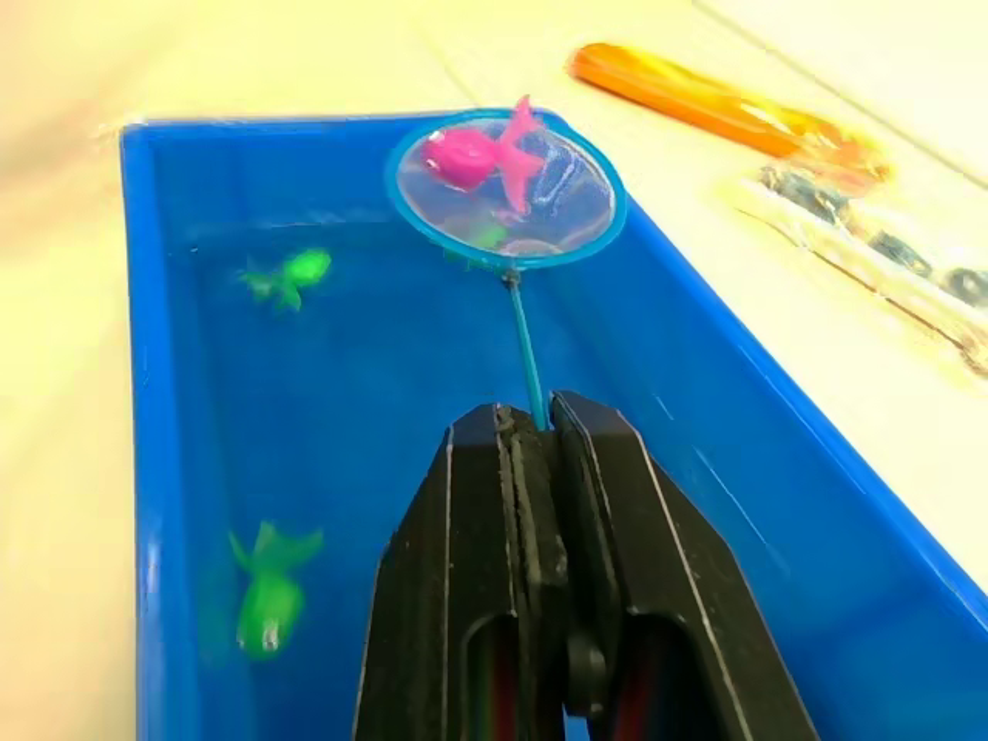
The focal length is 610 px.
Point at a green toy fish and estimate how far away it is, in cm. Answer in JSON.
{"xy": [272, 605], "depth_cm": 17.3}
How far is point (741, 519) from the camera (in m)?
0.22
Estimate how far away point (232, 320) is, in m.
0.25
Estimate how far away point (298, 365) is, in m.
0.24
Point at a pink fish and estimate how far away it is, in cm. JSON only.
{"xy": [460, 155], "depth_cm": 19.0}
